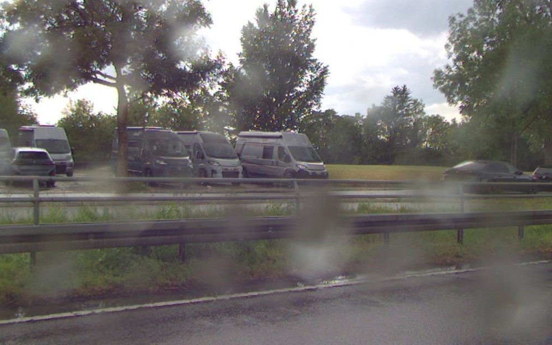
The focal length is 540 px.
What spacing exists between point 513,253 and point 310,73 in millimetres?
29196

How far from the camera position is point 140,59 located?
25025 millimetres

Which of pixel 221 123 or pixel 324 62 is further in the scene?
pixel 221 123

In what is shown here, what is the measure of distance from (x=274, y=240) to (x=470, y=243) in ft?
12.5

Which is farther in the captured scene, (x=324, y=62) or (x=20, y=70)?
(x=324, y=62)

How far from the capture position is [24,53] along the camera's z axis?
64.0 ft

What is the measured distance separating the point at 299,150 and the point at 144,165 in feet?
27.8

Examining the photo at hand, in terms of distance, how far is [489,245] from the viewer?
10668 mm

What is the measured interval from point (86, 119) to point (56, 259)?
5812 cm

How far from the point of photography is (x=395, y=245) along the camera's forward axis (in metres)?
9.51

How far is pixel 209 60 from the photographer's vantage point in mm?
20176

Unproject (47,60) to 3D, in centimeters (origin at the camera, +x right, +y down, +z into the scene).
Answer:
(-837, -391, 1922)

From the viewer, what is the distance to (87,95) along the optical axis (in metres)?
63.4

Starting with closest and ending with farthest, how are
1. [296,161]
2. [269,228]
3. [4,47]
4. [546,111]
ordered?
[269,228] → [4,47] → [296,161] → [546,111]

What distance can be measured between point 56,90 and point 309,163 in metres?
12.1

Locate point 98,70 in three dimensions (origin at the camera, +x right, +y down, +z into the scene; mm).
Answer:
(-7545, -4167, 22473)

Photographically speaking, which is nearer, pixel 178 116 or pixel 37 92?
pixel 37 92

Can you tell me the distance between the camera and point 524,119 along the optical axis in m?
40.2

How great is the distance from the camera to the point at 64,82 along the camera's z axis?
23.7 meters

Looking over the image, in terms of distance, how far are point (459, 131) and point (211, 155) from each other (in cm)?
2066

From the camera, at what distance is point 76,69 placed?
20.1 m

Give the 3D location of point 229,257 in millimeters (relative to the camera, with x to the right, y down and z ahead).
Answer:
(-668, 1145, 7584)

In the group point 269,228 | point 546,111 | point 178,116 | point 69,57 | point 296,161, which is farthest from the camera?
point 546,111
